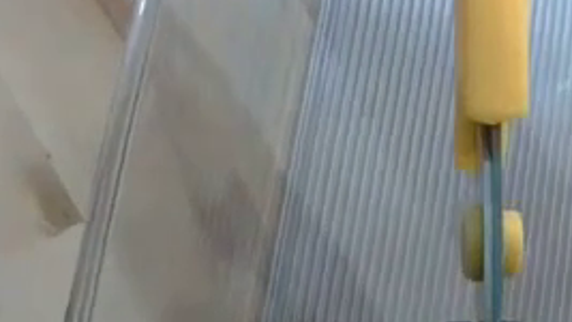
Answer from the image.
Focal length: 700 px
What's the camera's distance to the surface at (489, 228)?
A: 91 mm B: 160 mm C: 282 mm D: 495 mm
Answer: A: 91 mm
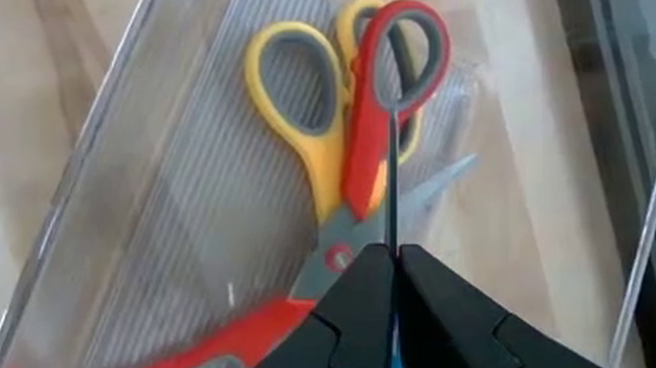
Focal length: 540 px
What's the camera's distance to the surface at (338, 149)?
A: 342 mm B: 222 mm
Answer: B: 222 mm
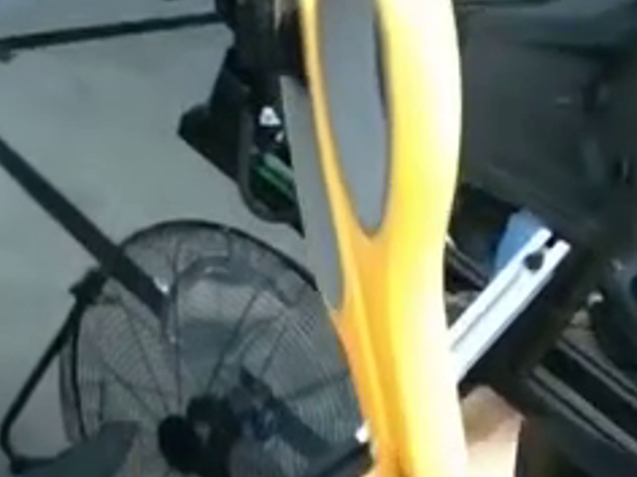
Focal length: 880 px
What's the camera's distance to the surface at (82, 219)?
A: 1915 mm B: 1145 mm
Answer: A: 1915 mm
